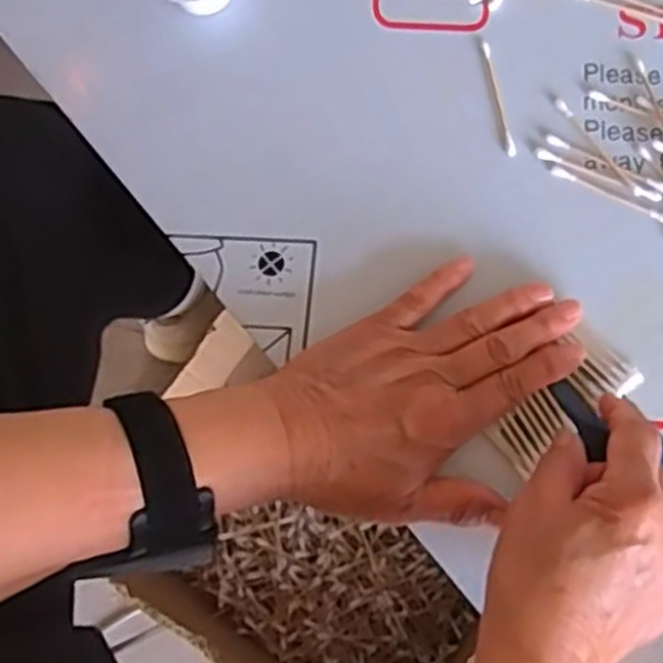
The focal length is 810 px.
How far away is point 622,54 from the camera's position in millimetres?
444

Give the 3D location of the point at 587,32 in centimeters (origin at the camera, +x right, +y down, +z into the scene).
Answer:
(15.1, -17.6, 44.8)

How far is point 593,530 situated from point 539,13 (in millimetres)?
299

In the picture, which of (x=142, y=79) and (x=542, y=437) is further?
(x=142, y=79)

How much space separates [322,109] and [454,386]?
18.1 cm

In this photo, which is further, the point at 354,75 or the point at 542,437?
the point at 354,75

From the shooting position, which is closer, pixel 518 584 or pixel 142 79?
pixel 518 584

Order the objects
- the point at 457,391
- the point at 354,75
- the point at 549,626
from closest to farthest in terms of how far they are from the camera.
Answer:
the point at 549,626 < the point at 457,391 < the point at 354,75

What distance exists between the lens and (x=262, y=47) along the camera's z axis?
47.9 centimetres

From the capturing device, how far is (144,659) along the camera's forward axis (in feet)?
2.774

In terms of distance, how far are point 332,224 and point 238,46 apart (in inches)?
5.11

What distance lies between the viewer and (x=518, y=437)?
0.414 metres

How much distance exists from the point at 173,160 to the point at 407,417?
205mm

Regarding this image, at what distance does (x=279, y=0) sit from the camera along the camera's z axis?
0.482 meters

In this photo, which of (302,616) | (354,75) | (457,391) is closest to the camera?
(457,391)

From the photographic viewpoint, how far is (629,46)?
444 millimetres

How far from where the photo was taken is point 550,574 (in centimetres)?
32.5

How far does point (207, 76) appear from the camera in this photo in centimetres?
48.0

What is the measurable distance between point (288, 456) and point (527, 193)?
191mm

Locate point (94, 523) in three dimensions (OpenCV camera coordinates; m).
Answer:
(-0.090, 0.073, 0.341)

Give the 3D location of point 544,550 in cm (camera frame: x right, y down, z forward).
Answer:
(8.7, 8.8, 33.3)

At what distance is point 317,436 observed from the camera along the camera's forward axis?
38.7 centimetres

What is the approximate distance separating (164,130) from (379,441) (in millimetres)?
224
